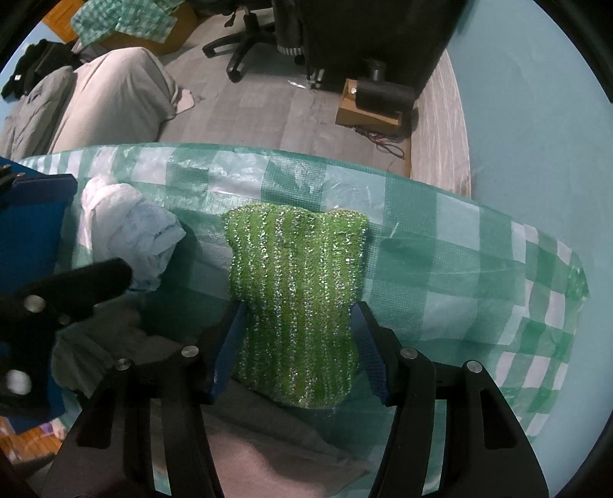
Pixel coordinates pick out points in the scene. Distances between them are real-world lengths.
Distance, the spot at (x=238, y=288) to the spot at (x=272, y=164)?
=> 2.9 inches
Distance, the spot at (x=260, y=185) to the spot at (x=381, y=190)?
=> 2.7 inches
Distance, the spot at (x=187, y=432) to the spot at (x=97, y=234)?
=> 4.4 inches
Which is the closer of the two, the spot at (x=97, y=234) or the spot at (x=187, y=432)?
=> The spot at (x=187, y=432)
